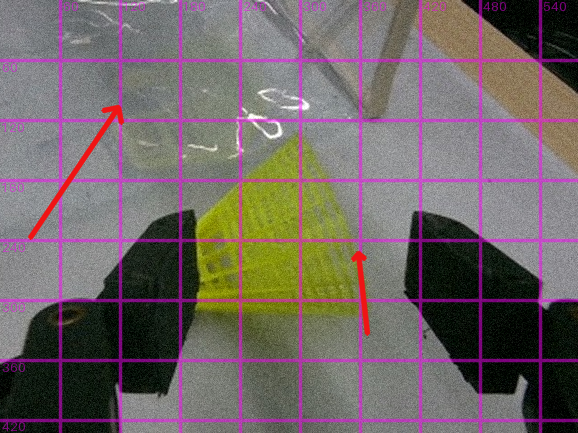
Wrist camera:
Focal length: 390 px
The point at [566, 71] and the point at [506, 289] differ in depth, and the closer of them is the point at [506, 289].
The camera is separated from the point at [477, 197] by 8 in.
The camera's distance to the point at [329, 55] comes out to 9 in.
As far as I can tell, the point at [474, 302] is 3 in from the camera.
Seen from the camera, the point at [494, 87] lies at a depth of 11 in.
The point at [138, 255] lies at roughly 3 in from the camera.
